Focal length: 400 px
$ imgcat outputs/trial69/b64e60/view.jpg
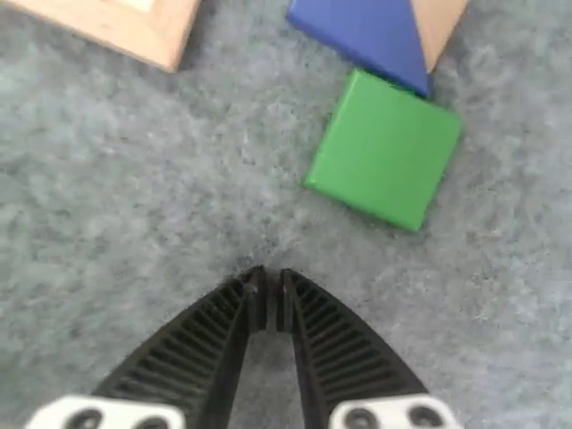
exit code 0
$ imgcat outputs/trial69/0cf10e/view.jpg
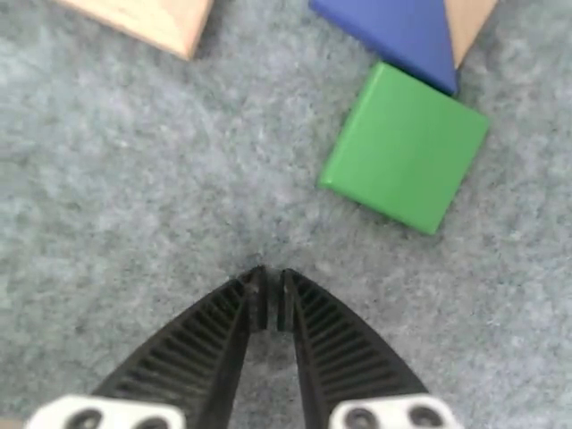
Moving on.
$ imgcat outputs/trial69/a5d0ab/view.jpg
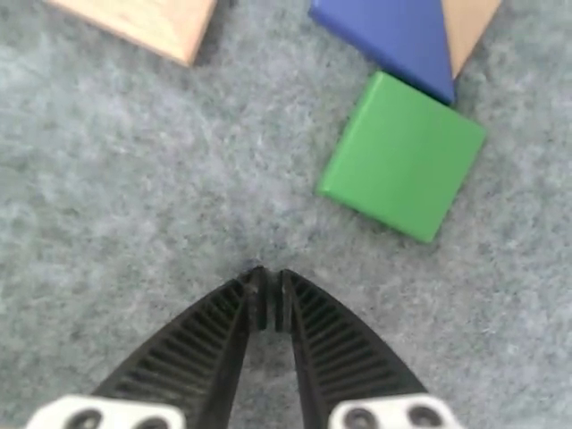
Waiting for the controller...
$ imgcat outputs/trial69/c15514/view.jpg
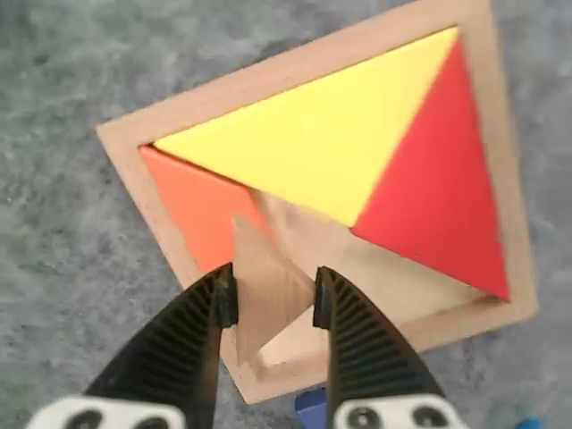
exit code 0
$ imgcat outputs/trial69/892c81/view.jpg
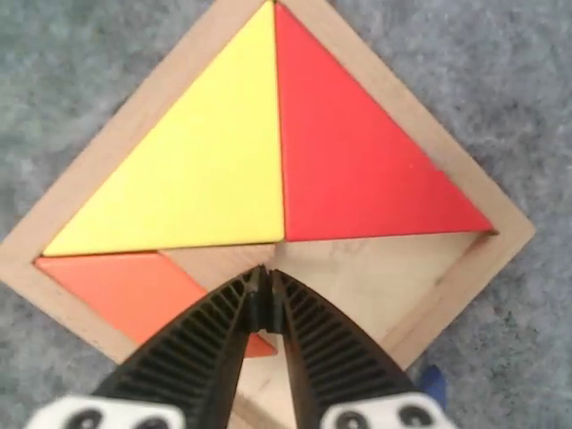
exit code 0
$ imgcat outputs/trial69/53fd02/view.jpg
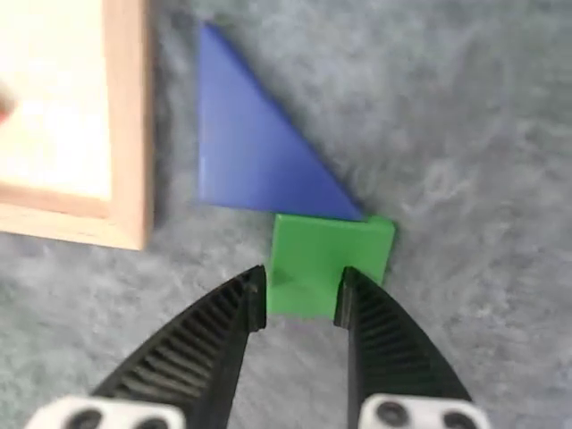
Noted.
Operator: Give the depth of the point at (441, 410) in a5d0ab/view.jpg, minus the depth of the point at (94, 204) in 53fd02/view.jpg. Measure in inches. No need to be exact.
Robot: -2
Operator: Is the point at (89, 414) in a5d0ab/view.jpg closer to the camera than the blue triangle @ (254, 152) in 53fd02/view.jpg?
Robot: yes
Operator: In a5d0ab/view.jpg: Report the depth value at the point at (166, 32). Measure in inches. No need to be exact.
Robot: 4
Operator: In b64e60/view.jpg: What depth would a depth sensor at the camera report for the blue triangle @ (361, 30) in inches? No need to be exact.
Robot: 4
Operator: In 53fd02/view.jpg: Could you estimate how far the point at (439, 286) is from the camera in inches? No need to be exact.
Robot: 5
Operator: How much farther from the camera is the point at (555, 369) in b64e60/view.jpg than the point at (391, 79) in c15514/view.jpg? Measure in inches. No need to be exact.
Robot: 1
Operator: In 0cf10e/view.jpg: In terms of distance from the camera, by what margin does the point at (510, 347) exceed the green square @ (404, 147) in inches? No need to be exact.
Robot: 1
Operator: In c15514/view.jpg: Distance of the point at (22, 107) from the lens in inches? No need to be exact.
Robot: 5
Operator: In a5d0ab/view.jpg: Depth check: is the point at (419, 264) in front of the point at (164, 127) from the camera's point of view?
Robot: no
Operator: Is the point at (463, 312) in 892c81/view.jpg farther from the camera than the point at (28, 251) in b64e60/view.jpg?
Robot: yes
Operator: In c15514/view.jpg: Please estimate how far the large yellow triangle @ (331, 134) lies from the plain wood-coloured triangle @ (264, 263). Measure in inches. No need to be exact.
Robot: 2
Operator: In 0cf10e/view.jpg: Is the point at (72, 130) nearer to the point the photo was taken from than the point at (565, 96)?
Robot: yes
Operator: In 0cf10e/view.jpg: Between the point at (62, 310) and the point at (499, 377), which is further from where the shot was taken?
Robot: point at (499, 377)
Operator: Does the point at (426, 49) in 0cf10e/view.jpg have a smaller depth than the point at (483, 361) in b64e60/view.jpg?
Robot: yes
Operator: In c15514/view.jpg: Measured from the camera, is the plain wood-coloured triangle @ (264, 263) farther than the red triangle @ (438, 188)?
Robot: no
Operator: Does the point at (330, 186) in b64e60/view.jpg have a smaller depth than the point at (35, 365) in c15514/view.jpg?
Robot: yes
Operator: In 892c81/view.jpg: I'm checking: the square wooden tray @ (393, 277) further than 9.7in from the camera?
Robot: no
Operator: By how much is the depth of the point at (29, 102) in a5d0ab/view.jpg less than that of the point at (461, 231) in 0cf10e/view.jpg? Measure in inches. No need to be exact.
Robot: 1
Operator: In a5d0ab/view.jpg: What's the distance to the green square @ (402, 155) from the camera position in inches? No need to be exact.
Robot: 4
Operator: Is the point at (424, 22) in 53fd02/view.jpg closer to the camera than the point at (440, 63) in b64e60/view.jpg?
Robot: yes
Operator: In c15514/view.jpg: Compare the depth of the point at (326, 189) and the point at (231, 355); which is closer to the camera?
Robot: point at (326, 189)
